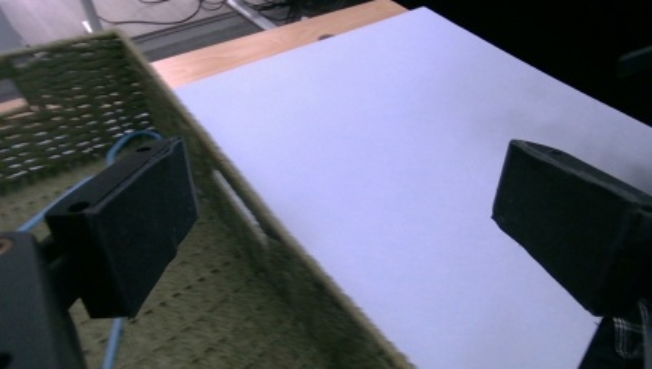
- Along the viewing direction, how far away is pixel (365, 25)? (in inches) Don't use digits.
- Twenty-six inches
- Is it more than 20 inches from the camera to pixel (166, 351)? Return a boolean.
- False
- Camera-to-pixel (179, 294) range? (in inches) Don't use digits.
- Ten inches
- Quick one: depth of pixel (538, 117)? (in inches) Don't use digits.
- Twenty inches
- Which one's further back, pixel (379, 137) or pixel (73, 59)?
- Pixel (379, 137)
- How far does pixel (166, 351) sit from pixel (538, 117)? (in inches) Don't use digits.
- Twenty-two inches
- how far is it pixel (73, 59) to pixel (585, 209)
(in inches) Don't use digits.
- Fourteen inches
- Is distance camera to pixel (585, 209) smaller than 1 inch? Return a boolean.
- False
